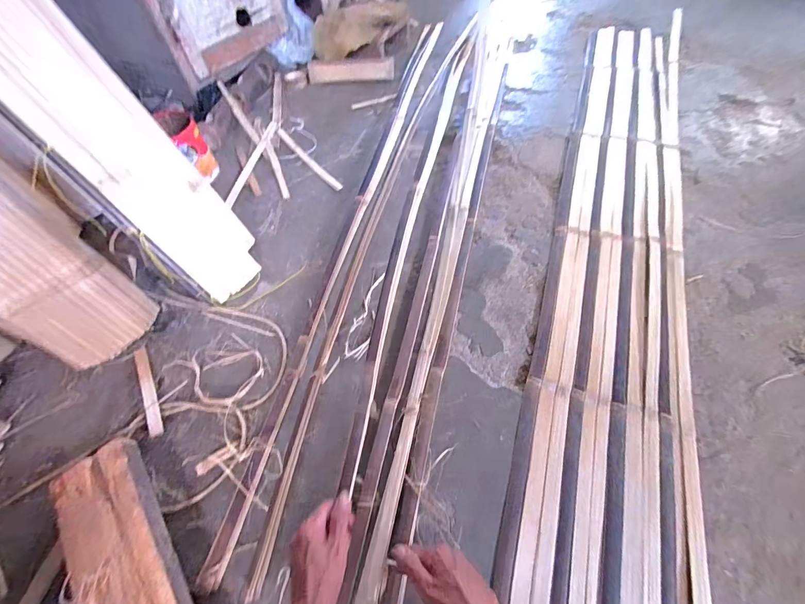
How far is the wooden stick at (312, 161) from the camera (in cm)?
106.4
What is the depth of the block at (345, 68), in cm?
129.7
